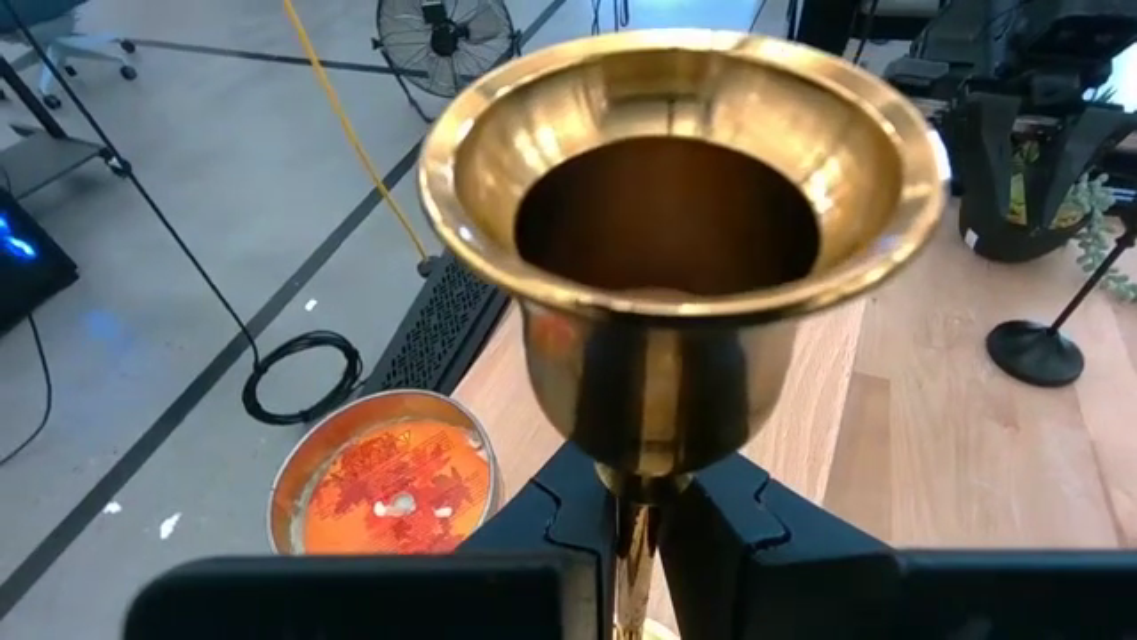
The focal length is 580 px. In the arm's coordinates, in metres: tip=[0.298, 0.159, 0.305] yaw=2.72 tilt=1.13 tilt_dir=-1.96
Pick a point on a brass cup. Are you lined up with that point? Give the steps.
Brass cup: pixel (684, 232)
Going straight down, the gripper lands at: (626, 427)
Offset right in the image ≈ 0.010 m
Offset up in the image ≈ 0.005 m
Image right, in the arm's axes = (cos(yaw), sin(yaw)) = (cos(2.72), sin(2.72)) = (-0.912, 0.409)
Image up, in the arm's axes = (-sin(yaw), cos(yaw)) = (-0.409, -0.912)
Move = offset right × image right + offset up × image up = 0.010 × (-0.912, 0.409) + 0.005 × (-0.409, -0.912) = (-0.011, 0.000) m
Goal = tip + move = (0.298, 0.159) + (-0.011, 0.000) = (0.287, 0.159) m
Distance to move = √((-0.011)² + 0.000²) = 0.011 m
Lined up (within 0.02 m)? 0.011 < 0.02, so yes
